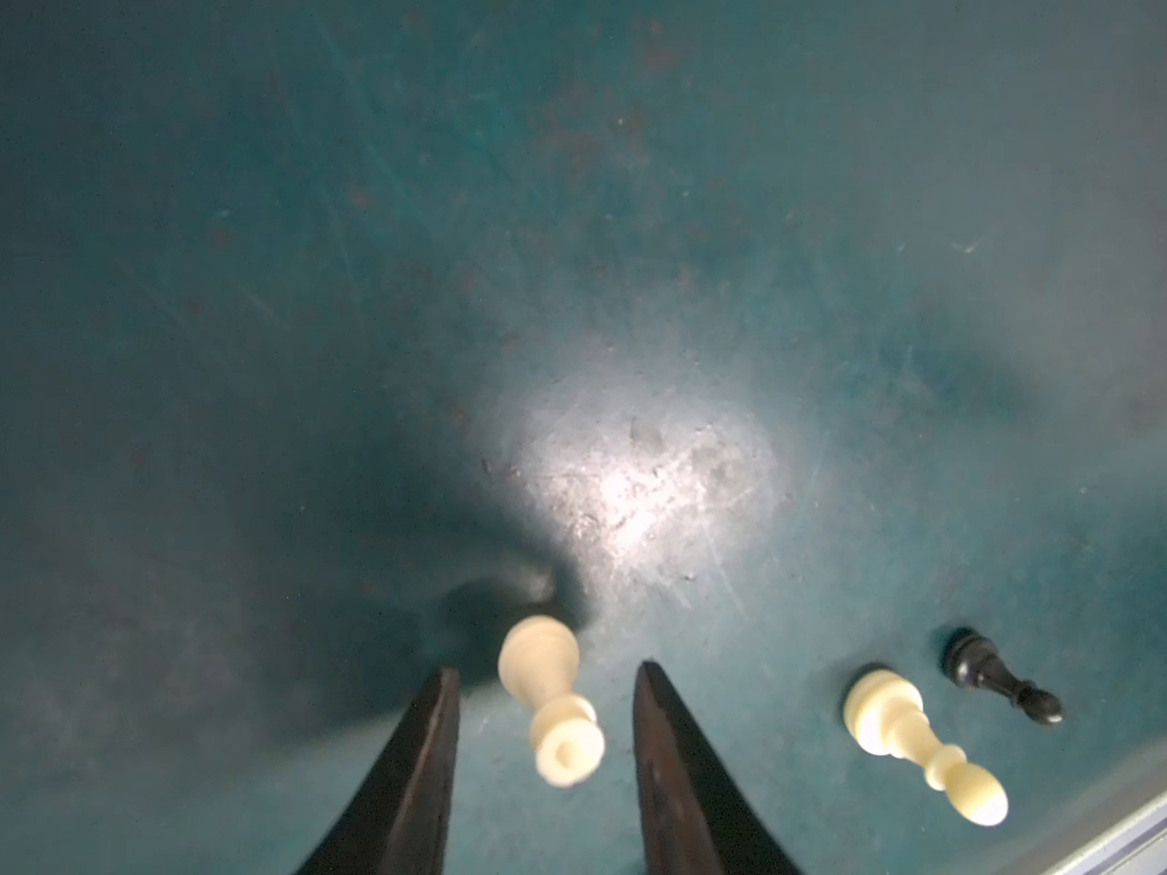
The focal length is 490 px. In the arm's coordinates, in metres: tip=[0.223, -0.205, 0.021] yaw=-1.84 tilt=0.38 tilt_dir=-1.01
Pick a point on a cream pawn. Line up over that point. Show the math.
Cream pawn: at (550, 700)
Where the gripper would land: (545, 704)
Gap right in the picture ≈ -0.001 m
Gap up in the picture ≈ 0.007 m
Picture right, in the arm's axes = (cos(yaw), sin(yaw)) = (cos(-1.84), sin(-1.84)) = (-0.266, -0.964)
Picture up, in the arm's axes = (-sin(yaw), cos(yaw)) = (0.964, -0.266)
Move = gap right × picture right + gap up × picture up = -0.001 × (-0.266, -0.964) + 0.007 × (0.964, -0.266) = (0.007, -0.001) m
Target = tip + move = (0.223, -0.205) + (0.007, -0.001) = (0.230, -0.206) m
Length of the move = √(0.007² + (-0.001)²) = 0.007 m
Lined up before moving (within 0.02 m)? 0.007 < 0.02, so yes
